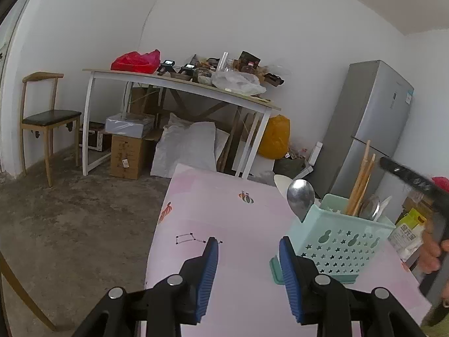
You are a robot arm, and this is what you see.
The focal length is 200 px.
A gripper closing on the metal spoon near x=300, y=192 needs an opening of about 37 mm.
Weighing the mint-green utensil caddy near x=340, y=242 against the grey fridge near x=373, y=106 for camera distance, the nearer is the mint-green utensil caddy.
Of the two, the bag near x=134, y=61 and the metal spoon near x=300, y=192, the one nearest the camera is the metal spoon.
